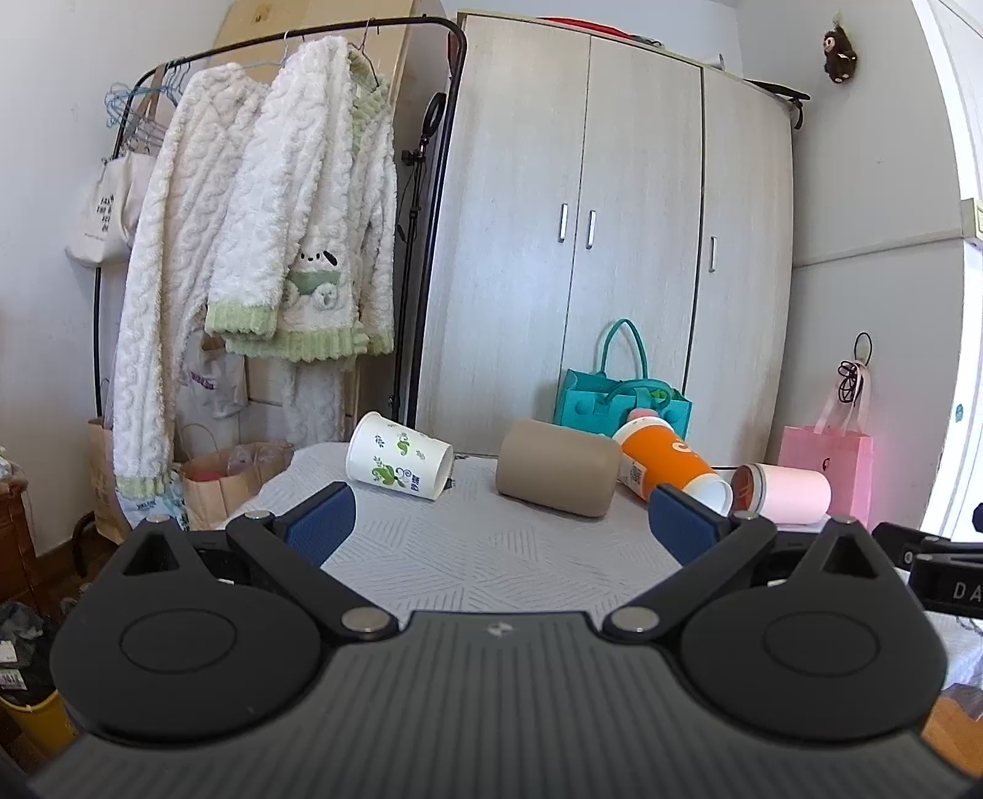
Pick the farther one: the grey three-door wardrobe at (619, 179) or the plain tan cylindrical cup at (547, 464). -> The grey three-door wardrobe is the farther one.
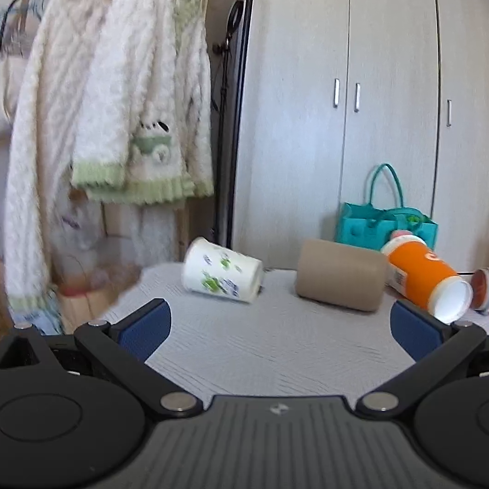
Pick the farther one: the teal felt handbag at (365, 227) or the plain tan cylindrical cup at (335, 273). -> The teal felt handbag is the farther one.
